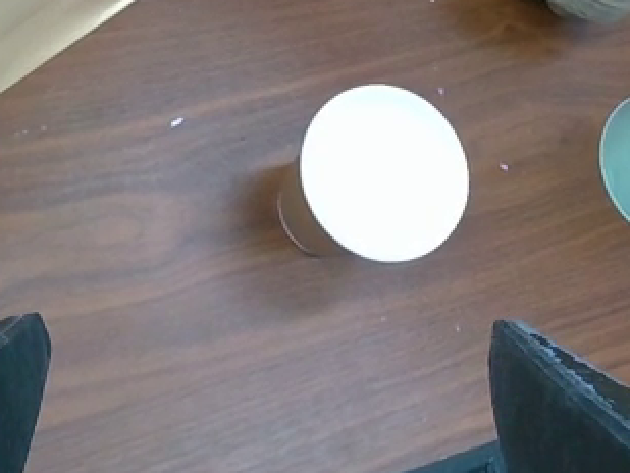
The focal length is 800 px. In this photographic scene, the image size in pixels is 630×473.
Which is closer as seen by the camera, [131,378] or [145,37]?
[131,378]

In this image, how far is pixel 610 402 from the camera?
0.104 meters

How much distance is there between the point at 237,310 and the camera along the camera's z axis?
0.451m

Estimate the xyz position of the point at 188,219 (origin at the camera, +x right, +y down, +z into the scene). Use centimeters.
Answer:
(-7.2, -1.0, 45.1)

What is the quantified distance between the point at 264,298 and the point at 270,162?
0.081 m

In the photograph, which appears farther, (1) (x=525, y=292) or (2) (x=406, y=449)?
(1) (x=525, y=292)

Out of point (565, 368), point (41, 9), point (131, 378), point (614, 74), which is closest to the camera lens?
point (565, 368)

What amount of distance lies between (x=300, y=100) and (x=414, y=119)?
105mm

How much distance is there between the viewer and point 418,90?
510 millimetres

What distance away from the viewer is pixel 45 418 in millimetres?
412

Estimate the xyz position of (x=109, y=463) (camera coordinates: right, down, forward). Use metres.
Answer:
(-0.108, 0.118, 0.418)

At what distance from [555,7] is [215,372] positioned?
0.344 m

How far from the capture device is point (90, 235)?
1.419 ft

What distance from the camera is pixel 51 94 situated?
1.433 feet

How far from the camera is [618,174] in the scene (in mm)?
532

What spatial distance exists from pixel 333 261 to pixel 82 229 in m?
0.145

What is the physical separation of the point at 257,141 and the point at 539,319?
0.696 feet

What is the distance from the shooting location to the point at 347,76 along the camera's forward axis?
496 mm

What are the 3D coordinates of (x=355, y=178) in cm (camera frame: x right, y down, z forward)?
(2.0, -2.8, 38.5)

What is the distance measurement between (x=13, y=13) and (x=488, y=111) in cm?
30.3

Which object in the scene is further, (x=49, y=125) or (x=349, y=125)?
(x=49, y=125)

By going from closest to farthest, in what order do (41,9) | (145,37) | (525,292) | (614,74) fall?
(41,9) → (145,37) → (525,292) → (614,74)

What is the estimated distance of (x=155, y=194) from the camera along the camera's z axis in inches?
17.58
